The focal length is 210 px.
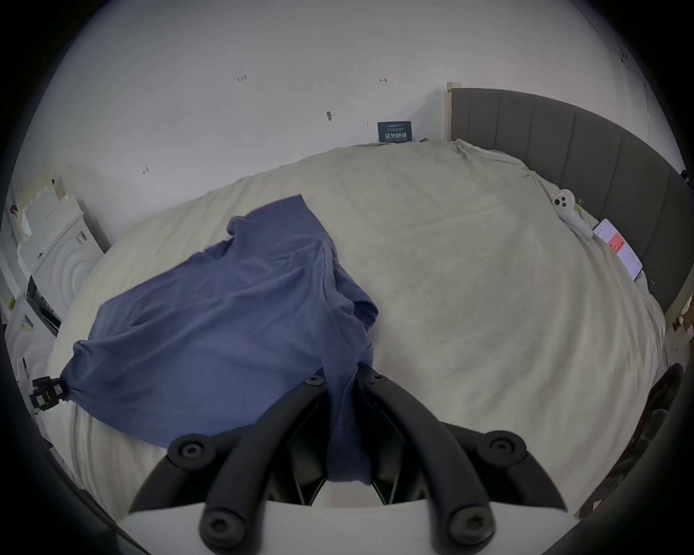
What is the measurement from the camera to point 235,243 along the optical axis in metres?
0.30

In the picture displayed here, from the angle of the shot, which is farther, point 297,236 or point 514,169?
point 514,169

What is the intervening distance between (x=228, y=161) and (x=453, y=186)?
935 mm

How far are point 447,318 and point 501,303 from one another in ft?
0.24

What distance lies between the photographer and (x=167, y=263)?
339 millimetres

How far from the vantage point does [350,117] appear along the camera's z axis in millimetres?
752

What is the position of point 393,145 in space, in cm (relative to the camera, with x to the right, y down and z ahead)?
(19.4, -56.4, 74.2)

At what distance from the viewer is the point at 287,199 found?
39.3cm

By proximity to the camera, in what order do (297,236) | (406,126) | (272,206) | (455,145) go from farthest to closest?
(406,126) > (455,145) > (272,206) > (297,236)

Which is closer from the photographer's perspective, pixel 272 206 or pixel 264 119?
pixel 272 206

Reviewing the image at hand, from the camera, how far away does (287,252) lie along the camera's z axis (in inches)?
10.79

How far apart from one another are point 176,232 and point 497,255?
0.75 metres

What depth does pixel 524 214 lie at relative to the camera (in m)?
0.29

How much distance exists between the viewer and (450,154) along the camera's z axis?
556mm

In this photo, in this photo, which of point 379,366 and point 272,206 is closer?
point 379,366

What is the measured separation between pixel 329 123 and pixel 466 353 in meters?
0.99

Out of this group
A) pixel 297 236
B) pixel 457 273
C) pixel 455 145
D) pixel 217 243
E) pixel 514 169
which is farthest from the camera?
pixel 455 145

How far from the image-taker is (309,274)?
0.23 metres

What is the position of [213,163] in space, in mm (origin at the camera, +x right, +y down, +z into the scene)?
(-634, -541, 738)

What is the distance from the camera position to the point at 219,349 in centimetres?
18.6

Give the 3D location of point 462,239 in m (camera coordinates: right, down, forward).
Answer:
(0.168, -0.056, 0.267)

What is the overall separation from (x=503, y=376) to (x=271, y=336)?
0.749 ft

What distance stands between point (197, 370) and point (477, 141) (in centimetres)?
105.7
